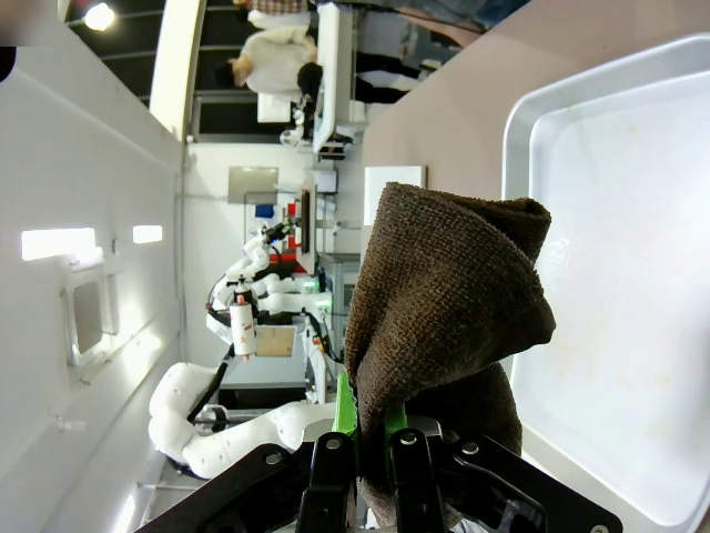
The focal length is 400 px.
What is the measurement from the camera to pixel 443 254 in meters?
0.115

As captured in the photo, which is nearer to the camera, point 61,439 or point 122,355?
point 61,439

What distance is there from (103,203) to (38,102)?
4.212 ft

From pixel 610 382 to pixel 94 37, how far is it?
6.496m

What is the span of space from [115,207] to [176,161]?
7.321 feet

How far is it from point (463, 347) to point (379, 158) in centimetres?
90.4

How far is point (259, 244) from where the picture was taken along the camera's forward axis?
8.113 feet

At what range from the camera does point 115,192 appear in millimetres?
3226

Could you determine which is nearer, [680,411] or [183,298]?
[680,411]

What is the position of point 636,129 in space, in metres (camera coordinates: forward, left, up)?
(0.247, -0.218, 0.113)

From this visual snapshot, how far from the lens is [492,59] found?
44.8cm

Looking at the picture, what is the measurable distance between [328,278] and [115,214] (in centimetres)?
223.2

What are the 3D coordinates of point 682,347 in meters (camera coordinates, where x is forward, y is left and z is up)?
(0.211, -0.226, -0.050)

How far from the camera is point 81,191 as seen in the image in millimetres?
2566

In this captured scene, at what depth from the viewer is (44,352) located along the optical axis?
77.82 inches

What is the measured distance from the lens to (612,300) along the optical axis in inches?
11.17

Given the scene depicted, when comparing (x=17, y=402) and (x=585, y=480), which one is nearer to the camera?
(x=585, y=480)

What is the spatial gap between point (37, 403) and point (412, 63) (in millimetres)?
2984

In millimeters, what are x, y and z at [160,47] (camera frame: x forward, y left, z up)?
(4674, 2781, 3243)

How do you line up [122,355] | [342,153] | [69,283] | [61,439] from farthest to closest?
[342,153]
[122,355]
[69,283]
[61,439]

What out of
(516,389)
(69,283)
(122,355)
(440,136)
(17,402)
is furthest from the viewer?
(122,355)

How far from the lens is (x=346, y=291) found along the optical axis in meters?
2.482

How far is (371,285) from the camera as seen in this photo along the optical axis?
12.4 centimetres
